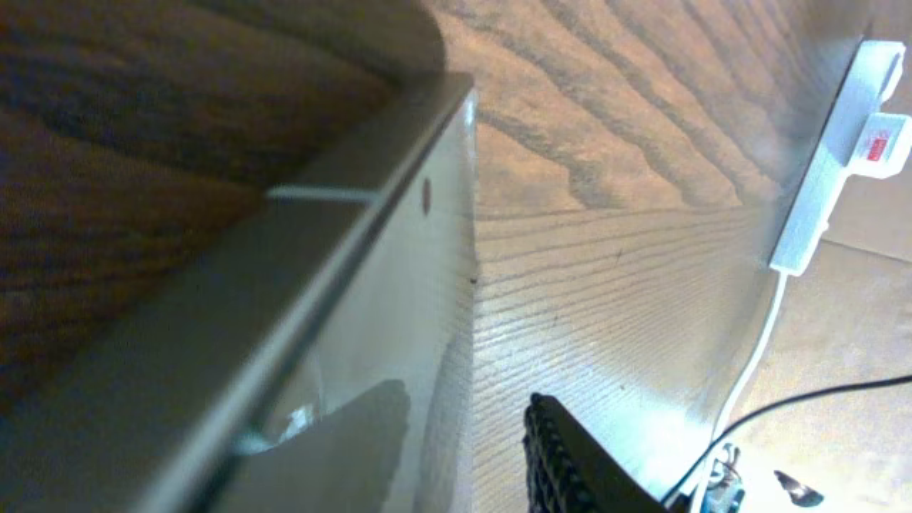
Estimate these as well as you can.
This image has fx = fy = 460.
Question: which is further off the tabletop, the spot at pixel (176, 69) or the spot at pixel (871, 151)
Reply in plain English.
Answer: The spot at pixel (871, 151) is higher.

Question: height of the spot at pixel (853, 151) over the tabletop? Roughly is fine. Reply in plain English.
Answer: Its height is 25 mm.

